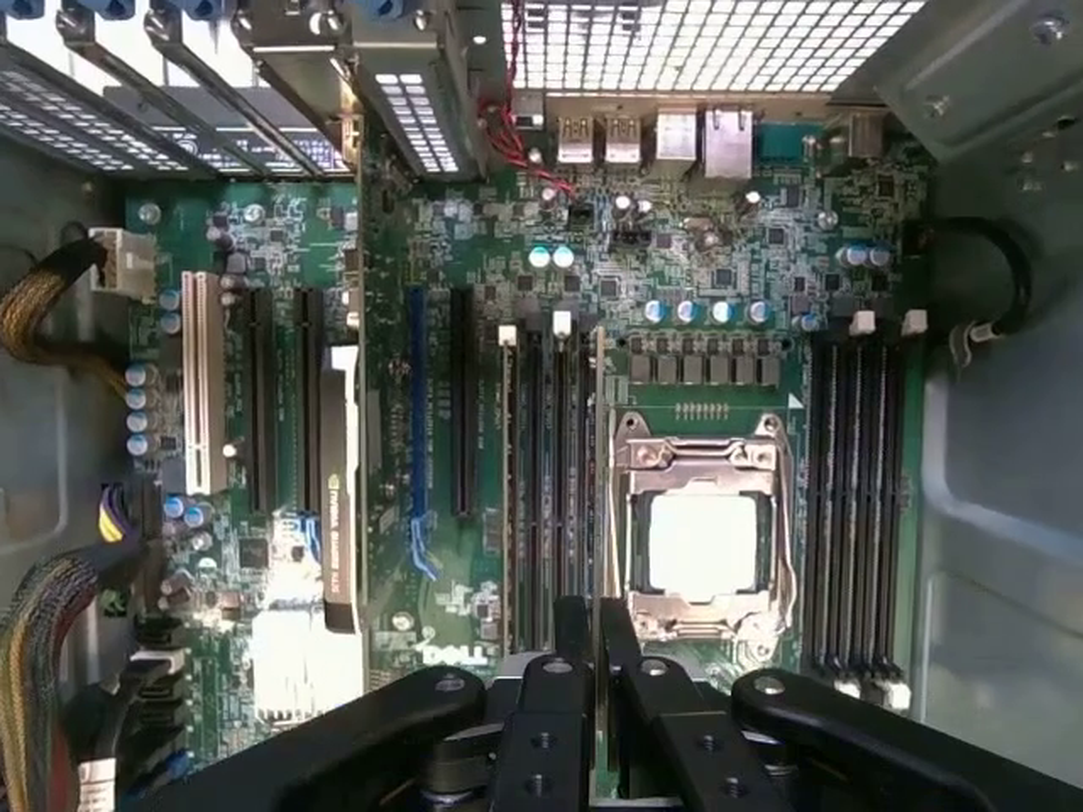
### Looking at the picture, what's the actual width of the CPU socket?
7.4 centimetres

